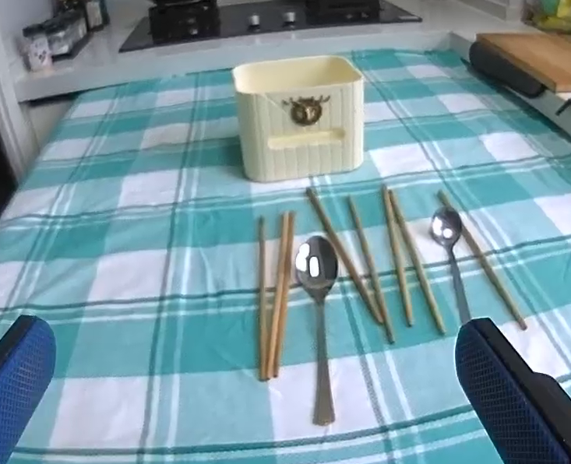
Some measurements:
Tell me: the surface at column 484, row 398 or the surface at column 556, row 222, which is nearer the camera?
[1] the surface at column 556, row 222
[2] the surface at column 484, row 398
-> 2
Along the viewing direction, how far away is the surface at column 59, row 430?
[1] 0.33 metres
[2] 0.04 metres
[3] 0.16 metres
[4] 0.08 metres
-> 1
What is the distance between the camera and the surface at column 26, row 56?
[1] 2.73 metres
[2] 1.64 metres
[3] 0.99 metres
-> 3
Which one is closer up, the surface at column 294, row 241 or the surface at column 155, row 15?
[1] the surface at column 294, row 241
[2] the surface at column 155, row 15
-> 1
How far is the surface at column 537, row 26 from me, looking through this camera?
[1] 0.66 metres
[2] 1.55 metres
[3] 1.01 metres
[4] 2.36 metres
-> 3
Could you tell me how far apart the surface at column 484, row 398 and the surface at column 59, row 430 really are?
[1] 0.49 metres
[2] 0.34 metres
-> 2
